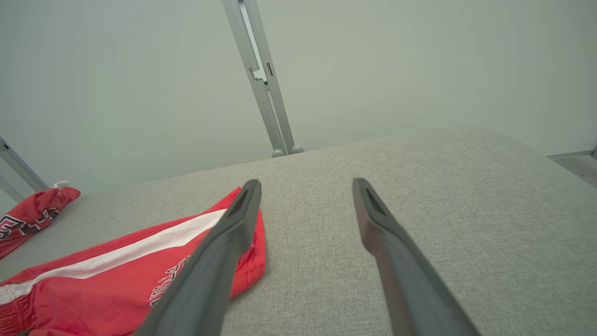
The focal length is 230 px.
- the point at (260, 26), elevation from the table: 22.6 centimetres
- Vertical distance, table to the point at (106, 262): 2.3 centimetres
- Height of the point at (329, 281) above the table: 0.0 centimetres
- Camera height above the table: 21.2 centimetres
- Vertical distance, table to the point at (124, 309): 2.8 centimetres
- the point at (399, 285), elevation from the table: 14.6 centimetres
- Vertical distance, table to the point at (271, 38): 19.4 centimetres
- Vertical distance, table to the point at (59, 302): 3.3 centimetres
